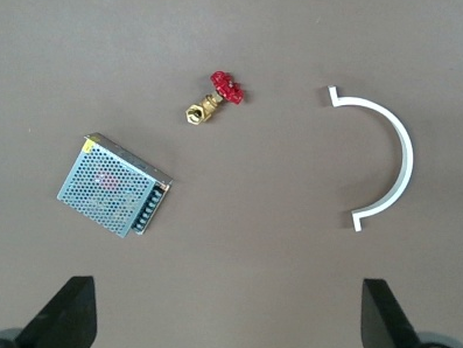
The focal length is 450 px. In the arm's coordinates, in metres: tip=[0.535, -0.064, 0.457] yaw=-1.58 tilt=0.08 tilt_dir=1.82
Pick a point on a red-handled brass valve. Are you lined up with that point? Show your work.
Red-handled brass valve: pixel (228, 91)
Going straight down, the gripper lands at: (275, 140)
Offset right in the picture: about -0.058 m
Offset up in the picture: about 0.069 m
Picture right, in the arm's axes = (cos(yaw), sin(yaw)) = (cos(-1.58), sin(-1.58)) = (-0.009, -1.000)
Picture up, in the arm's axes = (-sin(yaw), cos(yaw)) = (1.000, -0.009)
Move = offset right * picture right + offset up * picture up = -0.058 * (-0.009, -1.000) + 0.069 * (1.000, -0.009) = (0.070, 0.057) m
New position = tip + move = (0.535, -0.064) + (0.070, 0.057) = (0.605, -0.007) m
Distance to move = sqrt(0.070^2 + 0.057^2) = 0.090 m
Lined up (within 0.02 m)? 0.090 >= 0.02, so no
